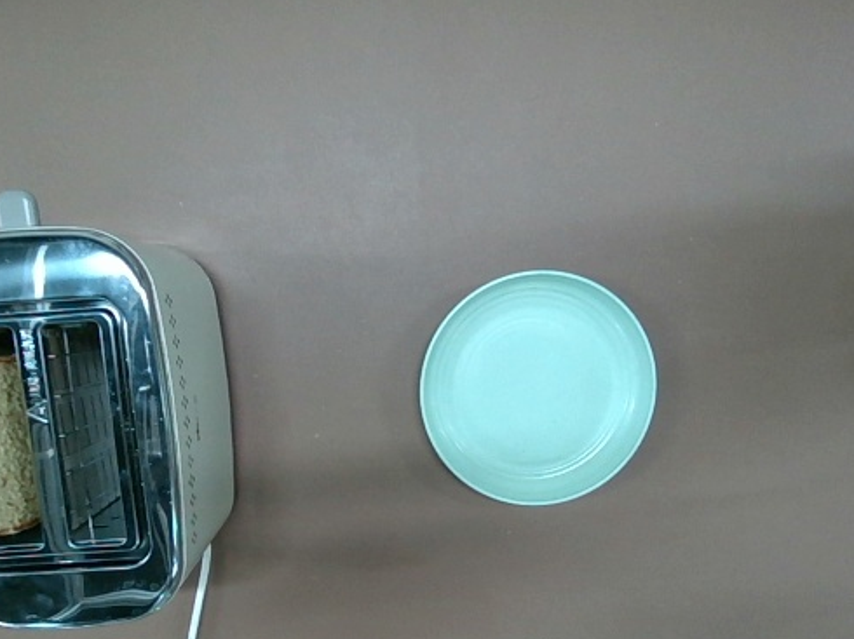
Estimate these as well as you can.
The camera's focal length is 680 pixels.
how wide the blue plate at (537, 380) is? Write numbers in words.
Eight inches.
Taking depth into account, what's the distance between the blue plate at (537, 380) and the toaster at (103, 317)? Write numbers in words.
Fourteen inches.
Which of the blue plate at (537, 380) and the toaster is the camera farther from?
The blue plate.
